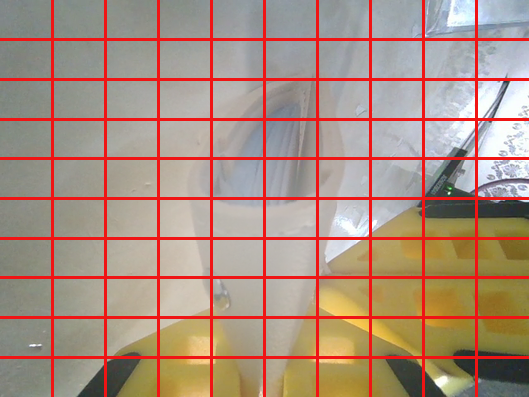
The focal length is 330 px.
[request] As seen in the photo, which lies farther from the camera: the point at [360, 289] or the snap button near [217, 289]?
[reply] the point at [360, 289]
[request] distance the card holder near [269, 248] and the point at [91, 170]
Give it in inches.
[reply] 1.6 in
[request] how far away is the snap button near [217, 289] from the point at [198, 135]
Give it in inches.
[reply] 1.7 in
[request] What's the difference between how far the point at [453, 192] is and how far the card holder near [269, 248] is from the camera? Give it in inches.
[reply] 14.1 in
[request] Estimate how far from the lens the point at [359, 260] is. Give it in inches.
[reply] 3.6 in
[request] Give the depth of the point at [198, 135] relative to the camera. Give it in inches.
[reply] 3.1 in
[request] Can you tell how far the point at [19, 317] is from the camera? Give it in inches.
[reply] 2.5 in
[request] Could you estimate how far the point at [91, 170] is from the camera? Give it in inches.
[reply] 2.4 in
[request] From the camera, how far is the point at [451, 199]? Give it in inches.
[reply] 15.6 in
